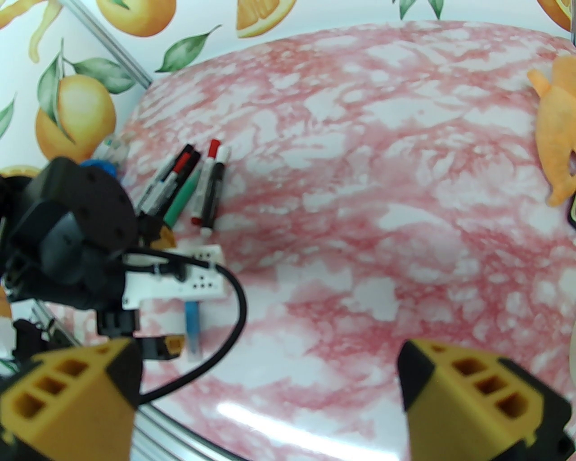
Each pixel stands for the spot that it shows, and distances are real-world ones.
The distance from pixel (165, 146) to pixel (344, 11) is 45.3 cm.
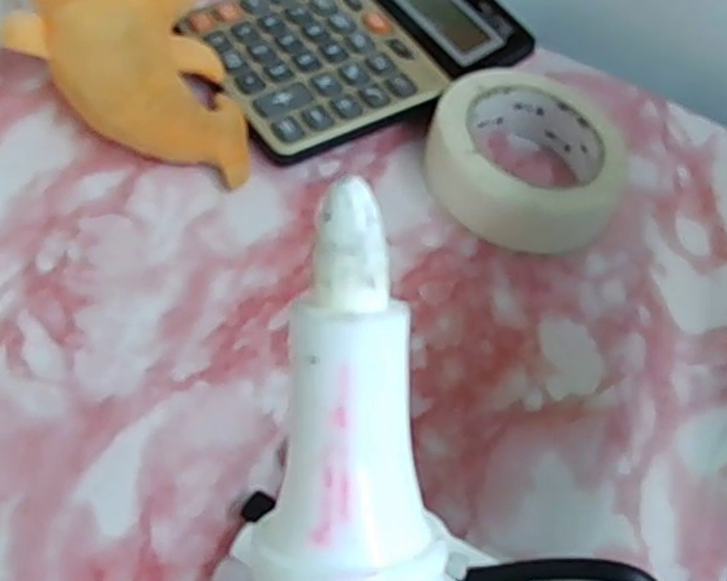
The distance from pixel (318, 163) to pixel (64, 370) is 18.6 cm.
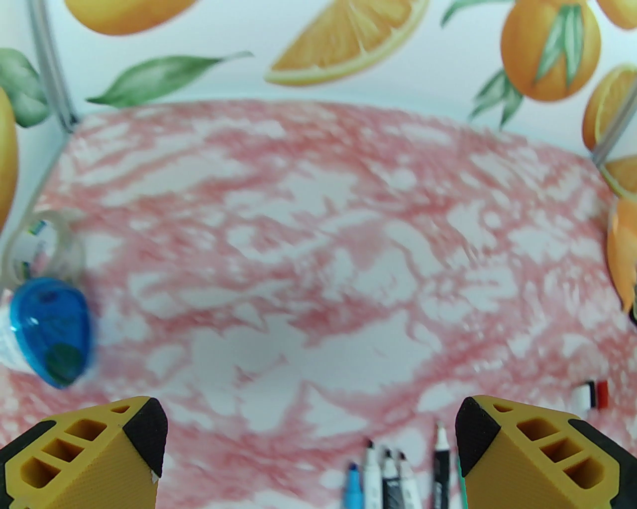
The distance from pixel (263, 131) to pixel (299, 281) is 23.1 cm.
